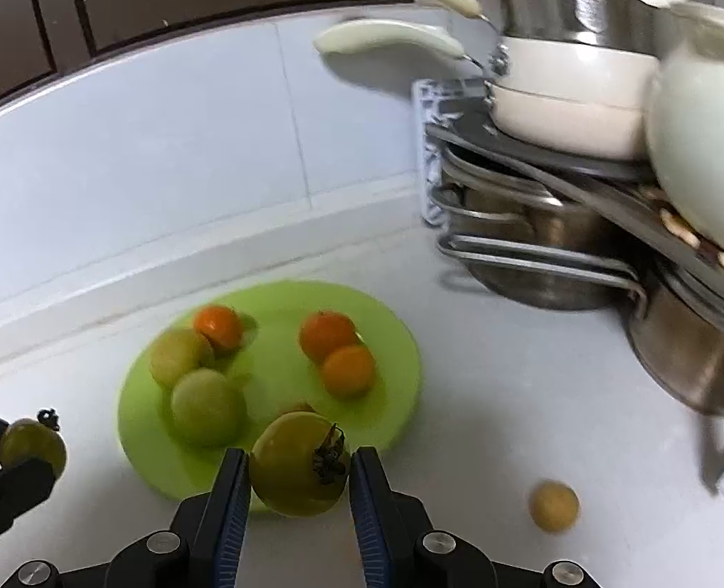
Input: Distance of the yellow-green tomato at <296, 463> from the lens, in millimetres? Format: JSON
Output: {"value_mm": 108}
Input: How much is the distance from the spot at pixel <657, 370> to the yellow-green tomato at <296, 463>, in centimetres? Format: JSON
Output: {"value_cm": 30.2}
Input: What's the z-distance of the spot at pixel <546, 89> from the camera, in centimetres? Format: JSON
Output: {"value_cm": 28.4}
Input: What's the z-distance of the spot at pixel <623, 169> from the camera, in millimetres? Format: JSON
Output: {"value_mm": 268}
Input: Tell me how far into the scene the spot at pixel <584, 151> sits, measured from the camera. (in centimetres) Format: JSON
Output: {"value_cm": 28.6}
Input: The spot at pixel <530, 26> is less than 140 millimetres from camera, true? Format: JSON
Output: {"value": false}
